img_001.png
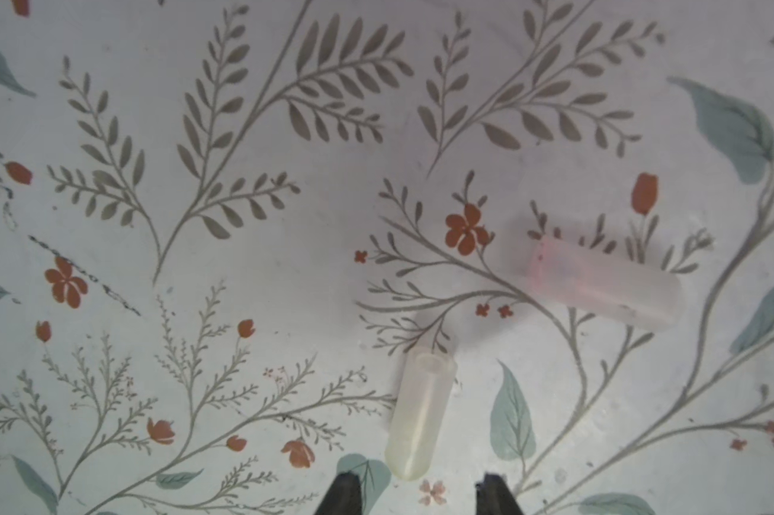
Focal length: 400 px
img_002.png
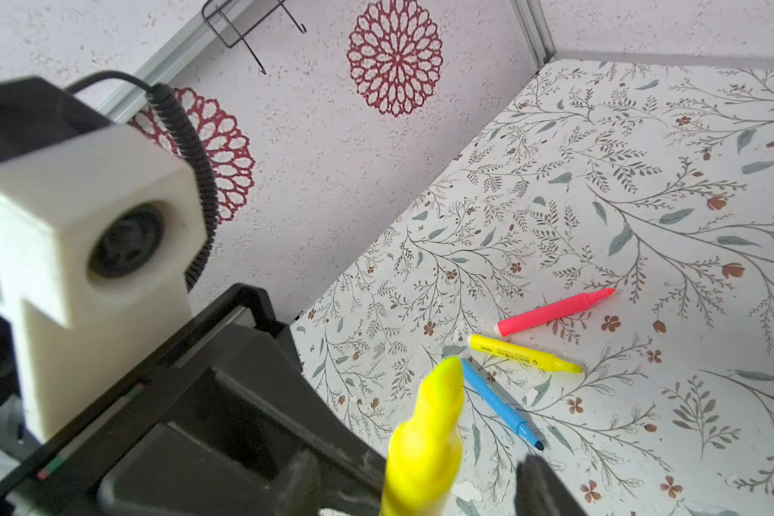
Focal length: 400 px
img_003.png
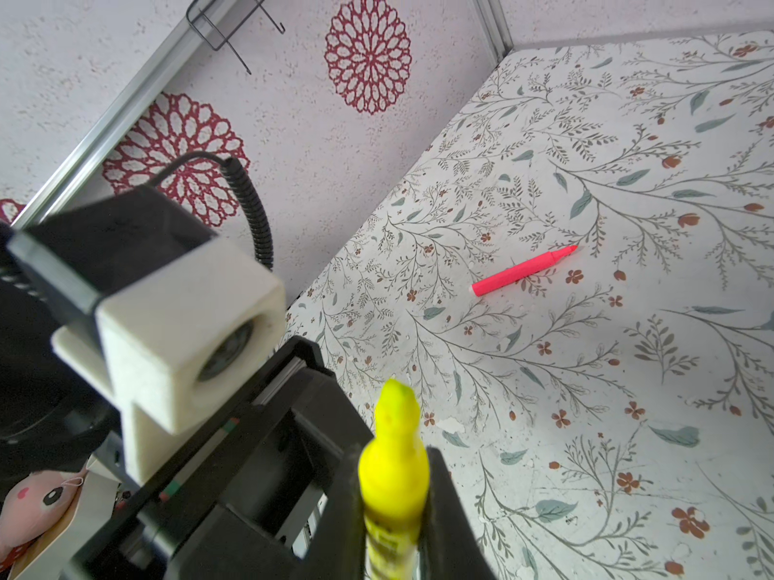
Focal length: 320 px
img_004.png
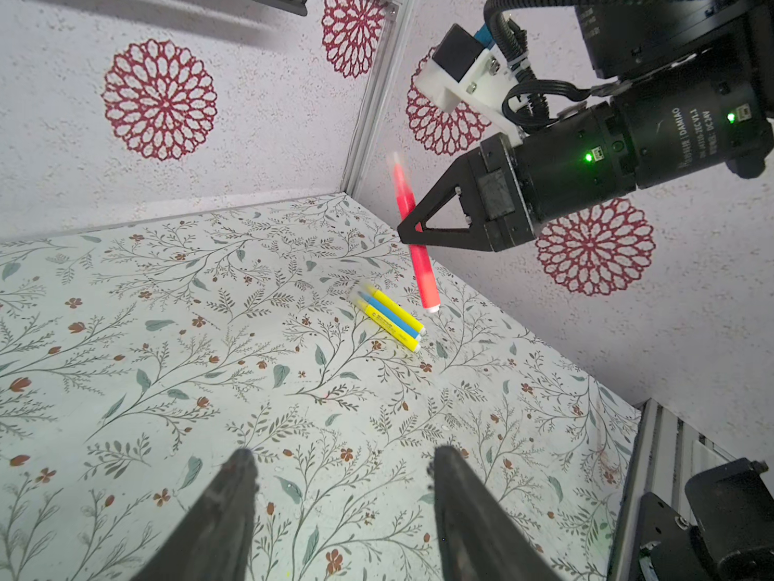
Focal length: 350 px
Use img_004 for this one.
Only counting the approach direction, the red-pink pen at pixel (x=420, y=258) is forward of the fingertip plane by two hundred nine millimetres.
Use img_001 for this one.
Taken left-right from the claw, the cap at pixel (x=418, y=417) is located one millimetre right.
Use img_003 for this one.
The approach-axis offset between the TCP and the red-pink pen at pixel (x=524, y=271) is two hundred sixty-nine millimetres.
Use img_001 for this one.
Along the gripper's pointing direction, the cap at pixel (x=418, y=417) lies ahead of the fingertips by thirty-five millimetres.
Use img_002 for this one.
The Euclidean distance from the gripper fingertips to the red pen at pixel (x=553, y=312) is three hundred thirty-three millimetres.
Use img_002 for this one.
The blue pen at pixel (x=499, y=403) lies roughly three hundred millimetres from the fingertips.
